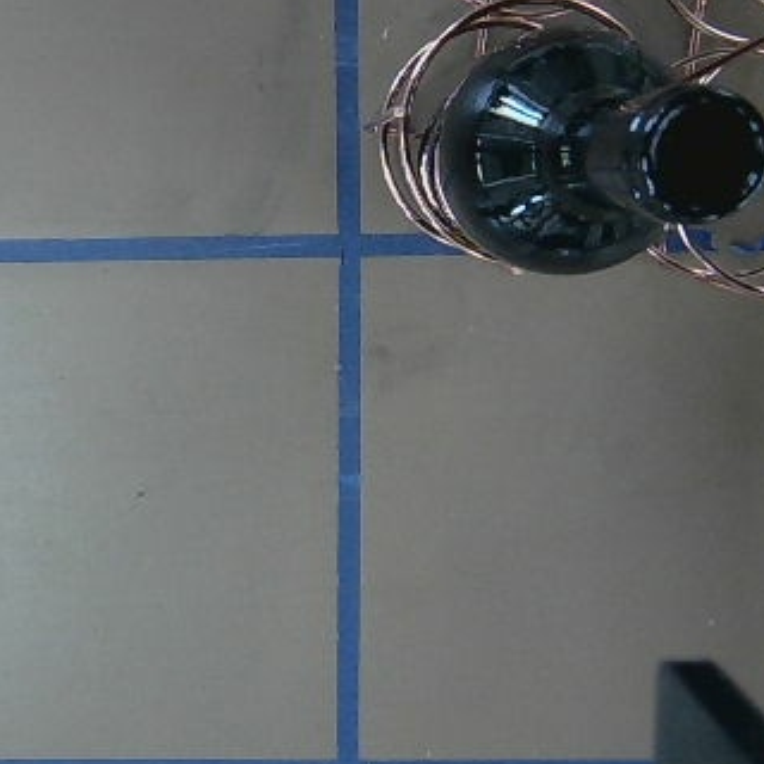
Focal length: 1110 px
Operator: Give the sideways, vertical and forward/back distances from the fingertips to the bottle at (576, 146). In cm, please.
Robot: Travel 7.3 cm right, 7.9 cm up and 12.3 cm forward.
